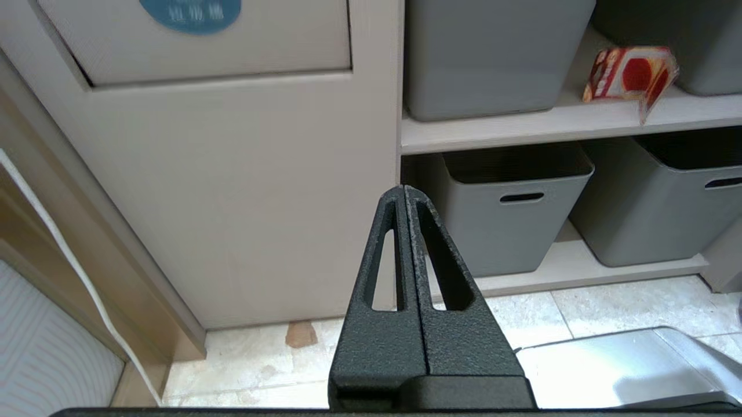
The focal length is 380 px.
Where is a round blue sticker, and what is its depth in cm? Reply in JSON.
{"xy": [199, 22], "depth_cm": 39.0}
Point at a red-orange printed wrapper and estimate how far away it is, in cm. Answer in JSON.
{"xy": [635, 71], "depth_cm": 57.6}
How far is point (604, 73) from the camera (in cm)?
58.1
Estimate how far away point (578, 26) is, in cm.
48.7
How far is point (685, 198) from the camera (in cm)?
69.7
